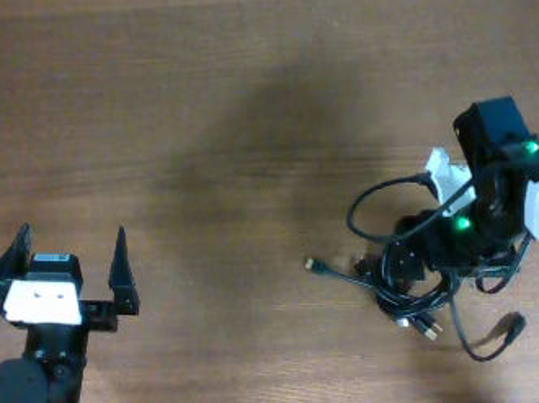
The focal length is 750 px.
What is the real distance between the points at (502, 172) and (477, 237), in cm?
12.1
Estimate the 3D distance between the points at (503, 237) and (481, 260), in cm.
5.4
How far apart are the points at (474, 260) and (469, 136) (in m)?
0.13
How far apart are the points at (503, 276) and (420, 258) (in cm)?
9.8
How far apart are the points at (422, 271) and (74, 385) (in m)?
0.36
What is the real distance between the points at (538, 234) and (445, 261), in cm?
15.9
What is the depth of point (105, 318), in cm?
70.5
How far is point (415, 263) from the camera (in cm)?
76.6
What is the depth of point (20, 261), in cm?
76.2
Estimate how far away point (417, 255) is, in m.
0.76
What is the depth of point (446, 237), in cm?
75.9
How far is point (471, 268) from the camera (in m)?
0.75
